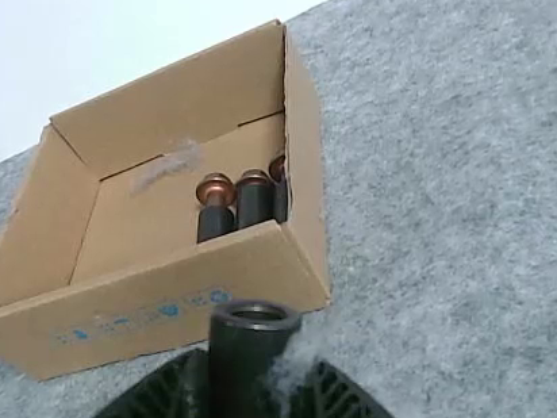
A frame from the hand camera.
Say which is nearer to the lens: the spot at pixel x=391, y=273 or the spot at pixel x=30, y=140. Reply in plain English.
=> The spot at pixel x=391, y=273 is nearer the lens.
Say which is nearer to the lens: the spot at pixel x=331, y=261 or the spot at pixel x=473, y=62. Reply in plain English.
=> The spot at pixel x=331, y=261 is nearer the lens.
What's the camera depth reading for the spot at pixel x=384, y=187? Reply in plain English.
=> Its depth is about 26.5 cm.
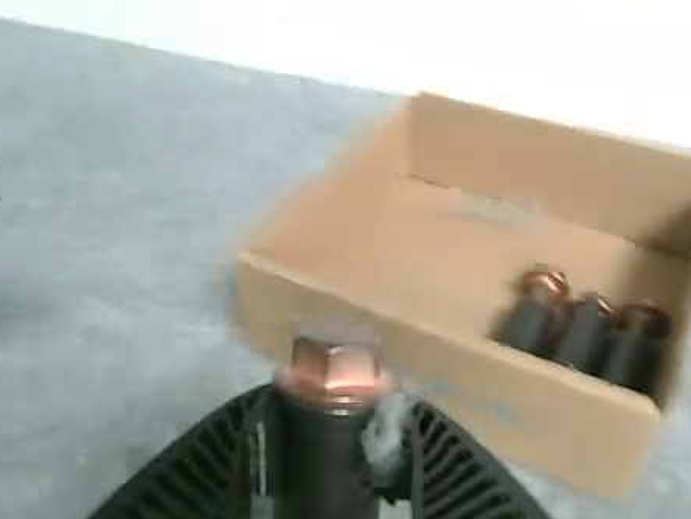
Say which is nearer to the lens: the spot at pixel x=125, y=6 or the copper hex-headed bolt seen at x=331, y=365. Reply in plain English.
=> The copper hex-headed bolt seen at x=331, y=365 is nearer the lens.
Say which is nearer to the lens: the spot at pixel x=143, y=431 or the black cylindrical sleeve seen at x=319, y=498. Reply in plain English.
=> The black cylindrical sleeve seen at x=319, y=498 is nearer the lens.
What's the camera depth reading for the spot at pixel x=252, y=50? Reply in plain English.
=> Its depth is about 48.0 cm.
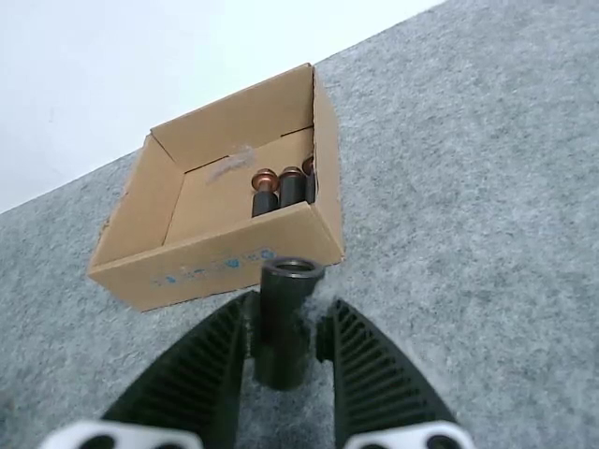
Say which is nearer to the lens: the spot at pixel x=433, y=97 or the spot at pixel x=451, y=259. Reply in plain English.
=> The spot at pixel x=451, y=259 is nearer the lens.
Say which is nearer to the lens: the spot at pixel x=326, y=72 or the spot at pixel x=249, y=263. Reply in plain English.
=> The spot at pixel x=249, y=263 is nearer the lens.
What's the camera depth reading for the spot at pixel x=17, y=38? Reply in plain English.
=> Its depth is about 37.8 cm.
